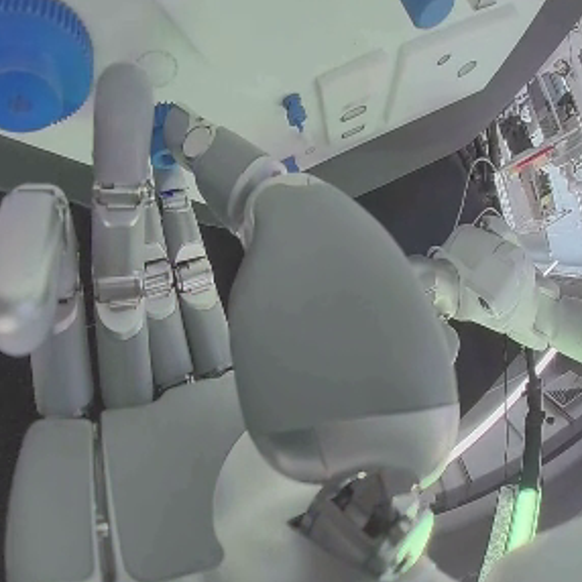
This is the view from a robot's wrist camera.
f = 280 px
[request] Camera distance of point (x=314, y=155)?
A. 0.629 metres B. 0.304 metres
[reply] B.
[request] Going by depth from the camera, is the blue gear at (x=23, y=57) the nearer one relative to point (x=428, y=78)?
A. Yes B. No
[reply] A.
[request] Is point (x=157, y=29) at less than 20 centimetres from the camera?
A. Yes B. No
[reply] A.
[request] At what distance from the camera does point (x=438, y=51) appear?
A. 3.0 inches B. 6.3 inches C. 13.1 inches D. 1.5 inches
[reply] B.
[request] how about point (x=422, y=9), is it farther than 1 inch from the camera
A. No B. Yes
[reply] B.
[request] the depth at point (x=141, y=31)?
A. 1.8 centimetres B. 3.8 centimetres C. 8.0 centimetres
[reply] C.
